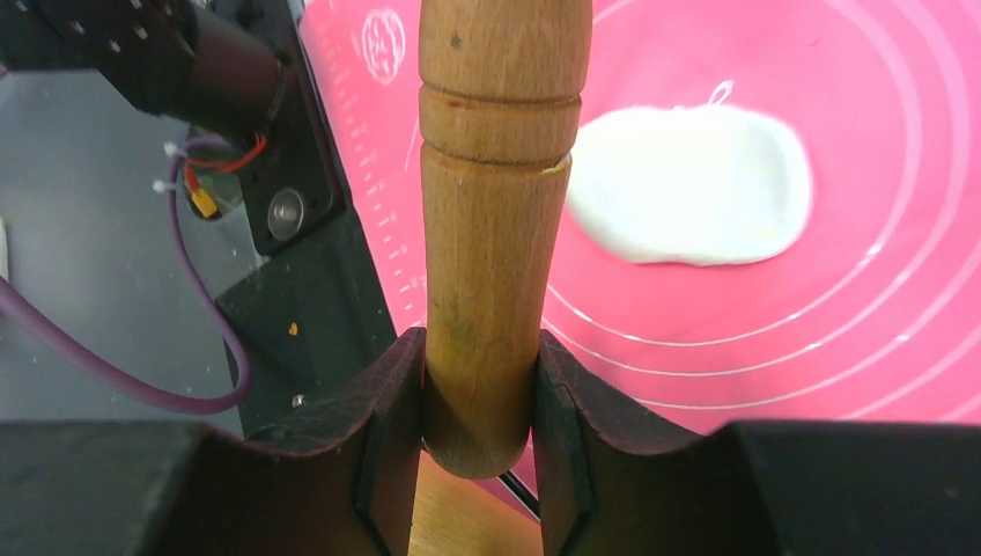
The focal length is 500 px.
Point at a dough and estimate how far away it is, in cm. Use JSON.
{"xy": [690, 180], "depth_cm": 19.0}
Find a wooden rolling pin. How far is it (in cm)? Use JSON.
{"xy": [502, 46], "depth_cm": 7.4}
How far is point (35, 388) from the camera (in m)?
0.451
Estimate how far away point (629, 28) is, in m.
0.210
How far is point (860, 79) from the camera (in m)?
0.169
